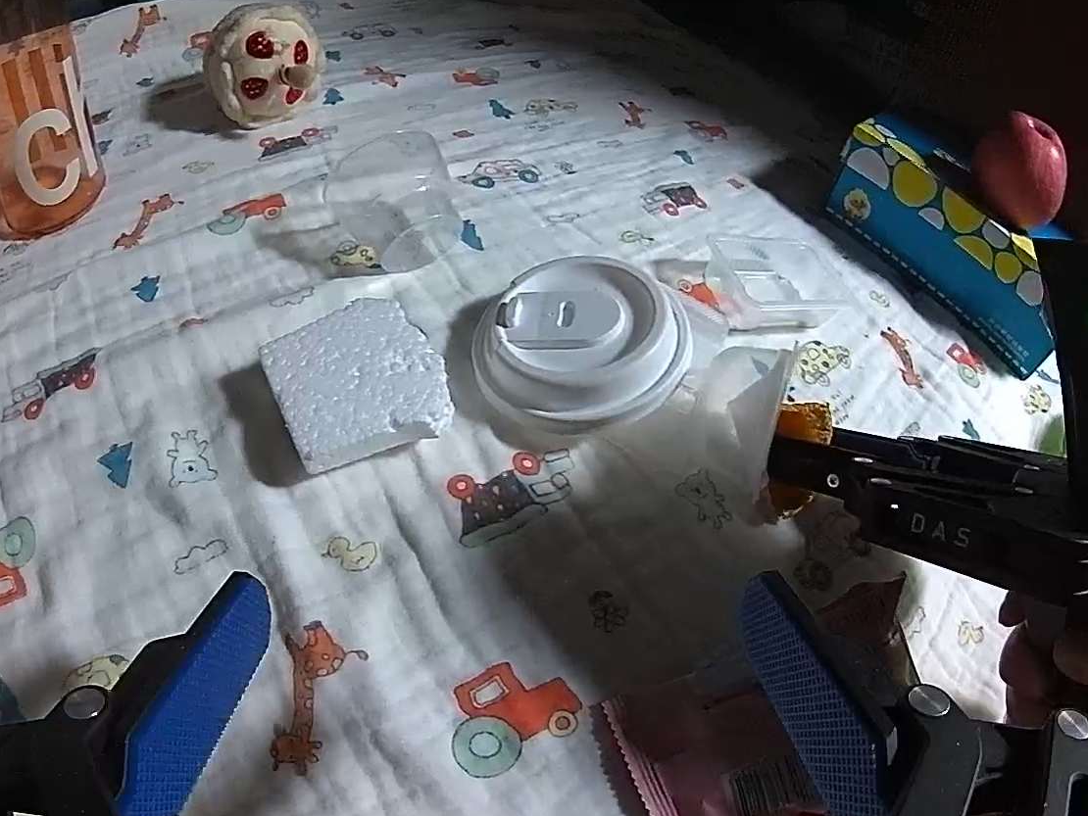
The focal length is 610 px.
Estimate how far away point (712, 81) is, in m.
0.550
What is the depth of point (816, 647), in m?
0.083
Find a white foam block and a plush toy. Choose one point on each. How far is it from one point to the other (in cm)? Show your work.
White foam block: at (356, 383), depth: about 21.8 cm
Plush toy: at (264, 51), depth: about 31.3 cm
Offset in the image plane: about 23.9 cm
Depth offset = 31.3 - 21.8 = 9.5 cm
Distance = sqrt(offset in the image plane^2 + depth offset^2) = sqrt(23.9^2 + 9.5^2) = 25.7 cm
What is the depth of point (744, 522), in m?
0.236
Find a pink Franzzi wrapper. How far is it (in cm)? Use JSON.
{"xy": [721, 781], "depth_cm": 15.8}
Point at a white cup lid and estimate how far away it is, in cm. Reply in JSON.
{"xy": [585, 343], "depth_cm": 23.8}
